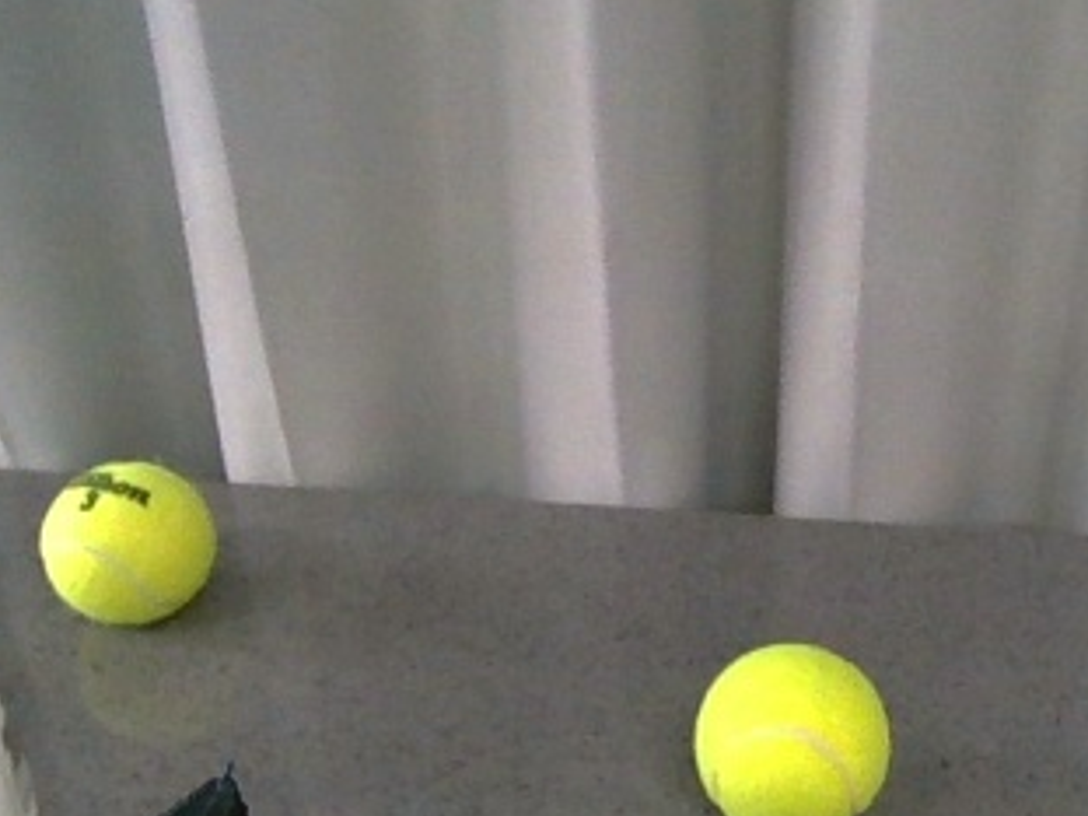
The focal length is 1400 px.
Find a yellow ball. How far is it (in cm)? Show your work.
Location: (124, 548)
Edge pixels: (40, 544), (215, 544)
Apparent span = 215 - 40 = 175 px
Actual span ~ 6.9 cm
Distance from the camera = focal length * actual span / apparent span = 1400 * 6.9 / 175 = 55.2 cm
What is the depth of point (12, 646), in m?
0.595
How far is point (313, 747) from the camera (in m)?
0.537
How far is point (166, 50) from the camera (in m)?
0.590
